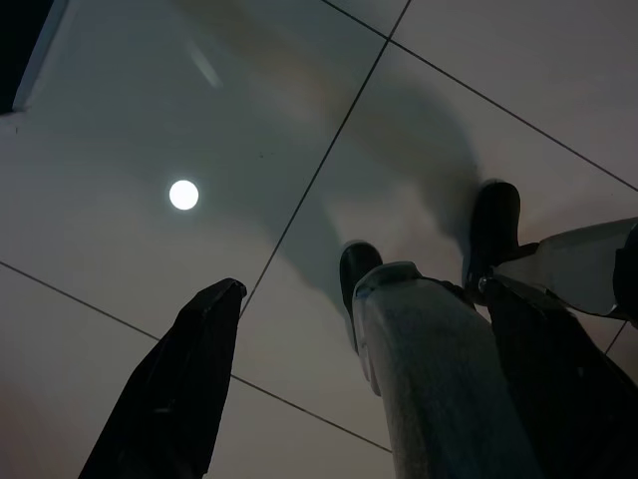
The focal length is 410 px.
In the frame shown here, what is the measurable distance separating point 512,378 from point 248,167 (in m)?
0.56

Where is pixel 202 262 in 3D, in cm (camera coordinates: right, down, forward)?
(-19.7, 3.8, 63.4)

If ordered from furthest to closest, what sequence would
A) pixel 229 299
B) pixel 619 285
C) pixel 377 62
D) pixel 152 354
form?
pixel 377 62
pixel 619 285
pixel 229 299
pixel 152 354

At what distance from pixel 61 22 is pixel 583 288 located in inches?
30.04

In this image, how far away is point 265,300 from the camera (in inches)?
25.50

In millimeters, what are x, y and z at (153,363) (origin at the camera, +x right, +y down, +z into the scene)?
(-33, 24, 76)

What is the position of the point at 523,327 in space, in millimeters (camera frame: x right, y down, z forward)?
(44, 20, 91)

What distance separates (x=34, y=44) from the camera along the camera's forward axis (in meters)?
0.58

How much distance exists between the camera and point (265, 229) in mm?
631

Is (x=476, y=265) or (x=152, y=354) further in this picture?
(x=476, y=265)

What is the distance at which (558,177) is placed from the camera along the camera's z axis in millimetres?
653

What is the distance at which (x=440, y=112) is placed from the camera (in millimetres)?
625

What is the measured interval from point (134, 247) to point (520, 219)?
2.047 feet

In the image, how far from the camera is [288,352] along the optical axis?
0.66m

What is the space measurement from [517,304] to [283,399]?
25.41 inches

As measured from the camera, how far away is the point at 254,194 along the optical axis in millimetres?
622

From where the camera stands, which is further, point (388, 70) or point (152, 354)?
point (388, 70)

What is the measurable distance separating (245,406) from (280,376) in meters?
0.08

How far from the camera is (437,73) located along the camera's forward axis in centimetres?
61.6

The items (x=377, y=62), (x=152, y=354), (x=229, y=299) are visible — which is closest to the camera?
(x=152, y=354)

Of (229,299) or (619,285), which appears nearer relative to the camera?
(229,299)

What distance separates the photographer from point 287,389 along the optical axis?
67.3 centimetres

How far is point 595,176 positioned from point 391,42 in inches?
15.67
